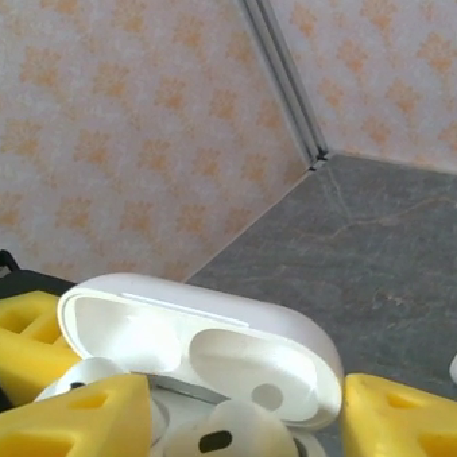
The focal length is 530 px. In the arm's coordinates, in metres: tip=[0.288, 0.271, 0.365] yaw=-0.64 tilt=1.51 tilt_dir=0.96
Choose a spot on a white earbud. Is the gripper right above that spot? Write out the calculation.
White earbud: at (236, 454)
Going straight down, the gripper lands at: (246, 398)
Offset right in the picture: about -0.002 m
Offset up in the picture: about -0.011 m
Picture right, in the arm's axes = (cos(yaw), sin(yaw)) = (cos(-0.64), sin(-0.64)) = (0.802, -0.597)
Picture up, in the arm's axes = (-sin(yaw), cos(yaw)) = (0.597, 0.802)
Move = offset right * picture right + offset up * picture up = -0.002 * (0.802, -0.597) + (-0.011) * (0.597, 0.802) = (-0.008, -0.008) m
Target = tip + move = (0.288, 0.271) + (-0.008, -0.008) = (0.280, 0.263) m
Distance to move = sqrt((-0.008)^2 + (-0.008)^2) = 0.011 m
Lined up (within 0.02 m)? 0.011 < 0.02, so yes
